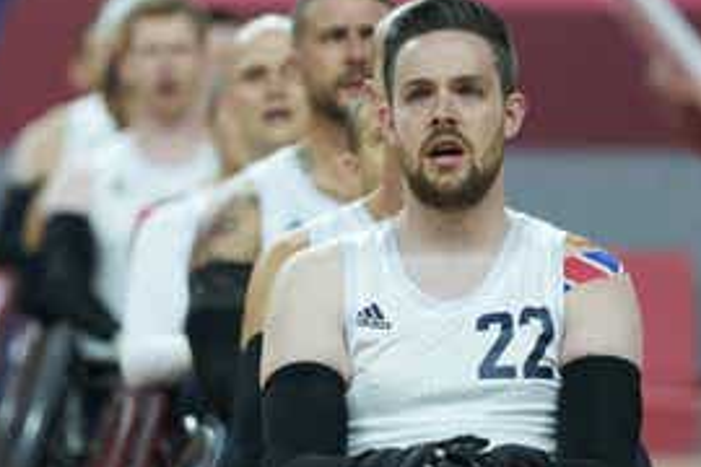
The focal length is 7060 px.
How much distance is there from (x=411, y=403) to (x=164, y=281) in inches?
140

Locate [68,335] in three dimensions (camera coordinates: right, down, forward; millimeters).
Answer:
(-644, 234, 16139)

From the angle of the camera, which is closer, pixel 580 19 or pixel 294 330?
pixel 294 330

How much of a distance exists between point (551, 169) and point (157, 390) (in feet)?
55.3

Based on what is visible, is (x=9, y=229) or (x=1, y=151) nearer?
(x=9, y=229)

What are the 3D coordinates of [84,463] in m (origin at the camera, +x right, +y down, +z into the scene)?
(-0.63, 0.55, 16.80)

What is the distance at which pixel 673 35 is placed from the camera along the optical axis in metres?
6.06

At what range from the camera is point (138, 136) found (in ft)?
55.6

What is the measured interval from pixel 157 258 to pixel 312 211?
112cm

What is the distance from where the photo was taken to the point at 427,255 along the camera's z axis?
32.5 feet

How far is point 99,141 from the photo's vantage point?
18713 mm

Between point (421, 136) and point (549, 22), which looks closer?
point (421, 136)

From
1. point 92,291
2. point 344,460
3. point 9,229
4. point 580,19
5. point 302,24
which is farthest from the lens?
point 580,19

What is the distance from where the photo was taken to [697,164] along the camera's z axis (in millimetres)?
30277

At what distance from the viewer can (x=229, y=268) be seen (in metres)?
12.2

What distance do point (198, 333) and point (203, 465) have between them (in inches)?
19.9

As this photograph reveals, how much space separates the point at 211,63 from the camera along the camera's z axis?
664 inches

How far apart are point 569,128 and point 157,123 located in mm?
13194

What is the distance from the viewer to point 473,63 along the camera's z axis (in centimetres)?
970

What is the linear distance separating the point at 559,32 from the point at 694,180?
114 cm

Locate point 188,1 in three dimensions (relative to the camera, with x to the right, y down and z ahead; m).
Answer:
(-0.39, -0.56, 16.96)

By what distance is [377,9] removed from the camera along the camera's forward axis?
12.4m

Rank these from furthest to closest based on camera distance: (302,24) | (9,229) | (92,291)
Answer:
(9,229)
(92,291)
(302,24)
